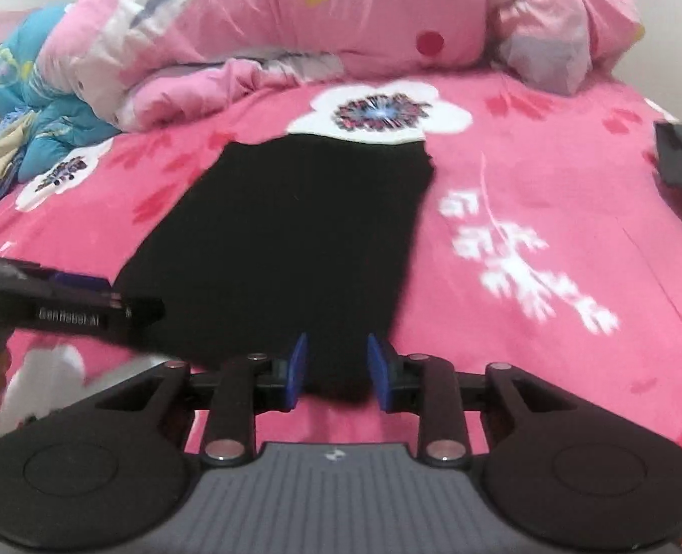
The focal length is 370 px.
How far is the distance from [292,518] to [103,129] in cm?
76.7

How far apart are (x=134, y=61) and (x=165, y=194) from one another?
323 mm

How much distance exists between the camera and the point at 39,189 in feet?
1.632

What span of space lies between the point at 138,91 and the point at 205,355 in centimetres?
55.8

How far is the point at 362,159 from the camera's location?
1.081 feet

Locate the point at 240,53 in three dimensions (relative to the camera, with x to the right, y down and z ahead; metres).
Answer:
(-0.170, -0.375, 0.534)

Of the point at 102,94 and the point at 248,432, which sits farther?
the point at 102,94

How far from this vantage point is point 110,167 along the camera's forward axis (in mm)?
495

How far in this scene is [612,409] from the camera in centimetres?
14.8

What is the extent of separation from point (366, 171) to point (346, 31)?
1.099 feet

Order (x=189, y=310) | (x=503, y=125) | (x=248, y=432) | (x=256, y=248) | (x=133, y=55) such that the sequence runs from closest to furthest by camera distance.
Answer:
(x=248, y=432), (x=189, y=310), (x=256, y=248), (x=503, y=125), (x=133, y=55)

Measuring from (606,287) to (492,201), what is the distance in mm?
123

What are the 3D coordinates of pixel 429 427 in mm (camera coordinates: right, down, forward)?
(16, 28, 64)

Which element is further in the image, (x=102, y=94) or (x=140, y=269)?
(x=102, y=94)

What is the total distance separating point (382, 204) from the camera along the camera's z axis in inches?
10.80

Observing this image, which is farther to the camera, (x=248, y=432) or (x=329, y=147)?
(x=329, y=147)

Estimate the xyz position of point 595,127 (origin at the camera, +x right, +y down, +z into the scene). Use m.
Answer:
(0.329, -0.184, 0.370)

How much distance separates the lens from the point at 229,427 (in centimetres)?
6.3

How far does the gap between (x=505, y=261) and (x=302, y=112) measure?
14.68 inches

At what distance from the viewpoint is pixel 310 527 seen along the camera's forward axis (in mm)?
41

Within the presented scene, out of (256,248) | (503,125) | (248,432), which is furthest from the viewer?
(503,125)

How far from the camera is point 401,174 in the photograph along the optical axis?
0.301 m

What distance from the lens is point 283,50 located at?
0.548m
